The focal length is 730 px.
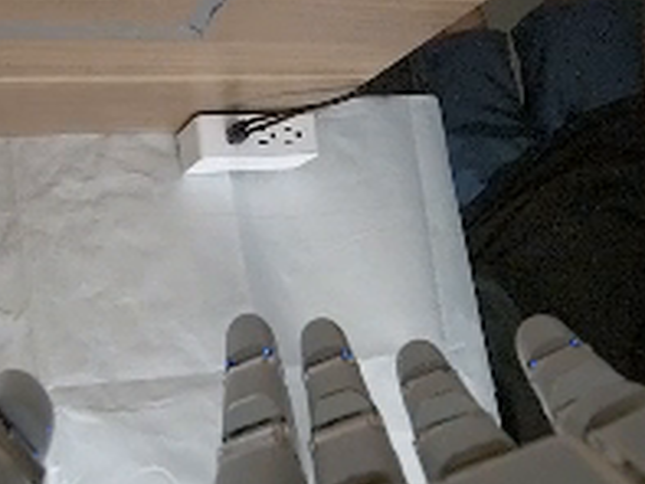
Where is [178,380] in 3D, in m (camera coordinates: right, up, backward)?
(-0.147, -0.130, -0.712)

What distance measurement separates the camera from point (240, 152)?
769 millimetres

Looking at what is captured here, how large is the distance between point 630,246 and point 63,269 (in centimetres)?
105.4

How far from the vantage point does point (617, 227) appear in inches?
54.74

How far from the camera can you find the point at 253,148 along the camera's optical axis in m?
0.776

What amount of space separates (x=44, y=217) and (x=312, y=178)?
0.309m

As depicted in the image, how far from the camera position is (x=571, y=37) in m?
1.563

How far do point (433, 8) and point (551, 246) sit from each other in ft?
2.806

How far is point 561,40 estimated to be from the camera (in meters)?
1.563

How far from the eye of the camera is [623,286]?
136.3cm

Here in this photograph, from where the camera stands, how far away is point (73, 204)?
2.393ft

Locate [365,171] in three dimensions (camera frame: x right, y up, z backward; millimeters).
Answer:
(45, 74, -883)

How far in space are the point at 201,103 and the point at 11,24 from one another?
257 millimetres

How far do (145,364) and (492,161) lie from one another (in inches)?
37.59

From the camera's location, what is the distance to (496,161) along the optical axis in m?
1.474

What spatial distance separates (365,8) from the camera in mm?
564

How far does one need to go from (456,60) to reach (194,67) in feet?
3.282

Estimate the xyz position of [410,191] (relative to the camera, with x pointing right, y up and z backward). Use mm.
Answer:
(101, 53, -902)
